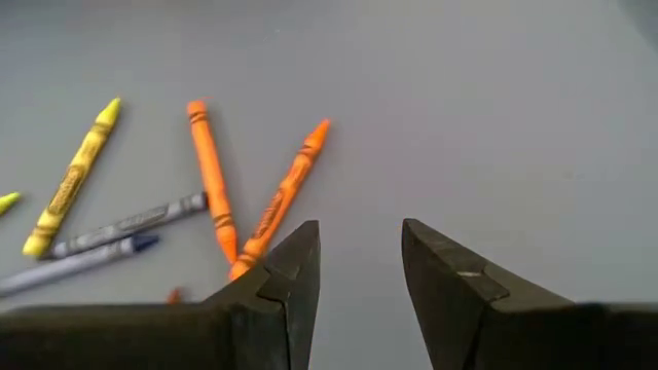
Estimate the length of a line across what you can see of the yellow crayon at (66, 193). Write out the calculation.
Real span ≈ 9.4 cm
Opposite edges: (31, 256), (120, 98)
Span in the image = √((120 - 31)² + (256 - 98)²) = 181 px
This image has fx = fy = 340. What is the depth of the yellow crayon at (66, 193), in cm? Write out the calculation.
Distance from the camera = focal length × real span / span in the image = 340 × 9.4 / 181 = 17.7 cm
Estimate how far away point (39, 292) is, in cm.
16.6
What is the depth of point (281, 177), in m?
0.176
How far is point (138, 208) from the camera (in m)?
0.176
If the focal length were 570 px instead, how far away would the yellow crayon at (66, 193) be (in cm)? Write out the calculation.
Distance from the camera = focal length × real span / span in the image = 570 × 9.4 / 181 = 29.6 cm
